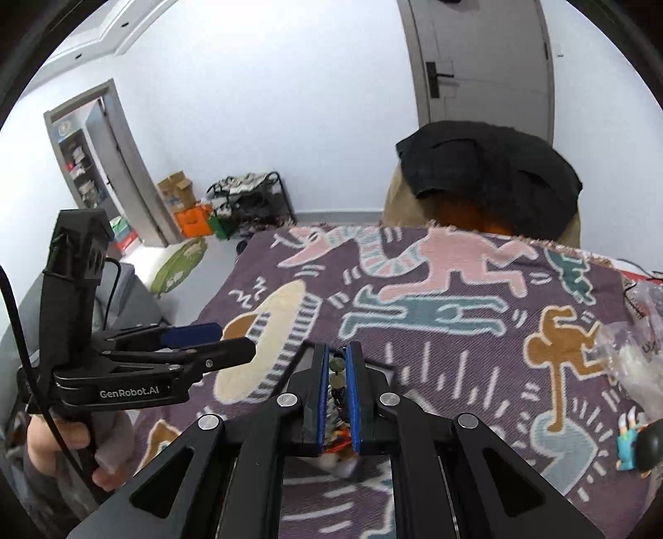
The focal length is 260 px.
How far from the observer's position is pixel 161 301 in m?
1.70

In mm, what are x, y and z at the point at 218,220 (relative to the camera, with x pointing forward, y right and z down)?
(1987, -1003, -559)

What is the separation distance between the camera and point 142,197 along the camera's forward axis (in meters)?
2.01

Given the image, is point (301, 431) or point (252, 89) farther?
point (252, 89)

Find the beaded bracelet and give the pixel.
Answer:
(337,375)

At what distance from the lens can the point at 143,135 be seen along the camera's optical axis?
65.53 inches

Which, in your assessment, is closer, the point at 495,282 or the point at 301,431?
the point at 301,431

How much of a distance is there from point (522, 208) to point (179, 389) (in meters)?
0.63

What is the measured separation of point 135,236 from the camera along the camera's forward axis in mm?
2703

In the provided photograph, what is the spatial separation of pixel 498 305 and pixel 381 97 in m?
1.42

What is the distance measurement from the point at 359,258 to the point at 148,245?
3.23m

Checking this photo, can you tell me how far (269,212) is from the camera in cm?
178.1

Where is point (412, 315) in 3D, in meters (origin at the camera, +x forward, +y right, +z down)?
(0.328, 0.101, 0.040)

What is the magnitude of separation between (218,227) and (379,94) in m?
1.68

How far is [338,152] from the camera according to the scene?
151.6cm

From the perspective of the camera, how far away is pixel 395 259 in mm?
410

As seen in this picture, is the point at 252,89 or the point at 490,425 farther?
the point at 252,89

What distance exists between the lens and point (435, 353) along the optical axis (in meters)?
0.28
